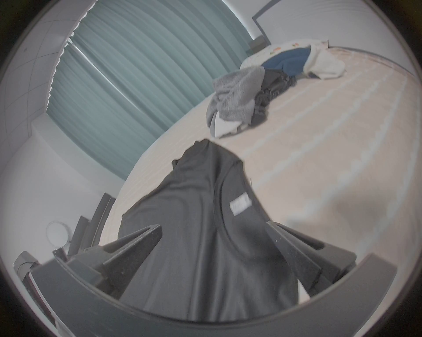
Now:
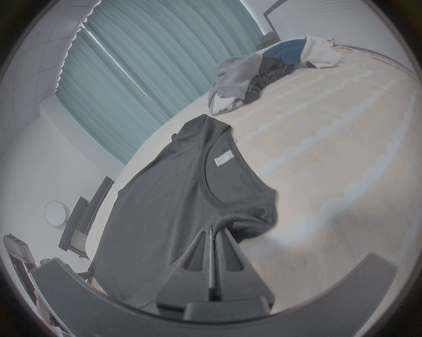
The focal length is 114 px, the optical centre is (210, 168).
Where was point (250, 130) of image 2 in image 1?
[265, 169]
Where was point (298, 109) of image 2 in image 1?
[314, 142]
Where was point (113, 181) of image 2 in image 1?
[112, 199]
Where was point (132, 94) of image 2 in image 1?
[124, 108]
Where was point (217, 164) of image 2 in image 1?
[234, 213]
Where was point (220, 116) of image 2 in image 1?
[224, 141]
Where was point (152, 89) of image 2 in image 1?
[145, 102]
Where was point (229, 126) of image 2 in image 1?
[240, 160]
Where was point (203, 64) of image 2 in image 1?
[194, 73]
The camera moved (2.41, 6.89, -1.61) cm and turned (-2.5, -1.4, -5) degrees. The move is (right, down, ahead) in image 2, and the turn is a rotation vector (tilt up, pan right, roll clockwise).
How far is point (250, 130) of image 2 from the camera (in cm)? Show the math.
Match in image 1: (265, 169)
Lens distortion: small
Corrected for the turn = (265, 169) rotated by (2.5, 1.4, 5) degrees = (268, 169)
Parallax in y = 169 − 130 = 39 px
Pixels from centre = 169 − 168 = 1 px
Depth = (focal length × move down − pixels from centre × move ahead) / parallax = (114 × 6.89 − 1 × (-1.61)) / 39 = (785.46 − (-1.61)) / 39 = 787.07 / 39 = 20.2 cm
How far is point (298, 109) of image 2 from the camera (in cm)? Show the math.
Match in image 1: (314, 142)
Lens distortion: too large to triangulate
Estimated depth ≈ 15.3 cm
